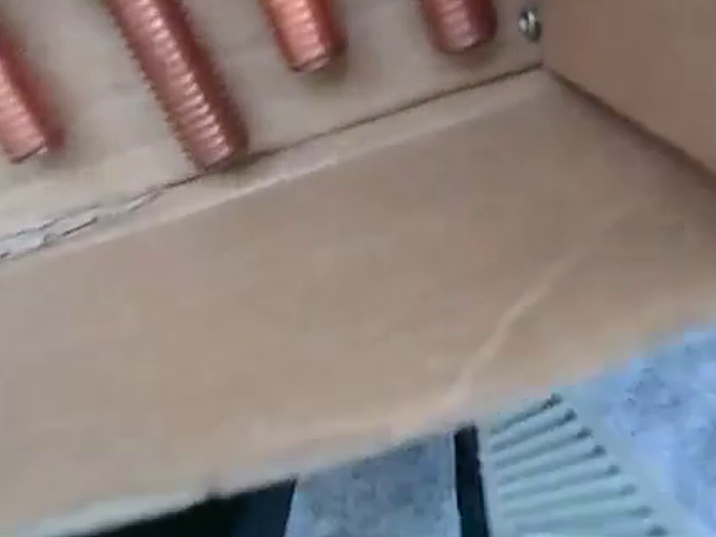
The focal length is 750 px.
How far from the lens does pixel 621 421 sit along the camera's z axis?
0.412ft

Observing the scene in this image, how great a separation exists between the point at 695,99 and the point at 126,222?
0.080m

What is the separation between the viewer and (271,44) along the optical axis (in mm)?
103

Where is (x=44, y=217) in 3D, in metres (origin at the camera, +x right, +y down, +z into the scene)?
(-0.047, -0.008, 0.114)

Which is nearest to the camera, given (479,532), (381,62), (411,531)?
(479,532)

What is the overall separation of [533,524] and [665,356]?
0.051 m

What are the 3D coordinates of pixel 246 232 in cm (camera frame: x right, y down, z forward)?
(-1.4, -0.5, 9.7)

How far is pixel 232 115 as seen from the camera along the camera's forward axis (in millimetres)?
100

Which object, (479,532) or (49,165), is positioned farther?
(49,165)

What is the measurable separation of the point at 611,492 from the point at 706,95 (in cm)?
4.5

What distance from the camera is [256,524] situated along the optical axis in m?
0.092

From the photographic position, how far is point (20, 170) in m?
0.111

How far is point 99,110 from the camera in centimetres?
10.7

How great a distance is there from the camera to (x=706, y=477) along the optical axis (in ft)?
0.426

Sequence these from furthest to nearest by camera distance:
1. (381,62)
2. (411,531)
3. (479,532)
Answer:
1. (411,531)
2. (381,62)
3. (479,532)

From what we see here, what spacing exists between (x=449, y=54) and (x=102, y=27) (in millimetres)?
48

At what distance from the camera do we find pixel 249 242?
9.3cm

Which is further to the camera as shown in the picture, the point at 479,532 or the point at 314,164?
the point at 314,164

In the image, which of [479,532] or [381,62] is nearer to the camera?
[479,532]

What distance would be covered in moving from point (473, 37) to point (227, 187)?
1.62 inches

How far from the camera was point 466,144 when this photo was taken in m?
0.096

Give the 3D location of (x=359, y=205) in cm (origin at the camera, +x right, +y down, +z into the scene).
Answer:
(0.0, -0.8, 9.2)
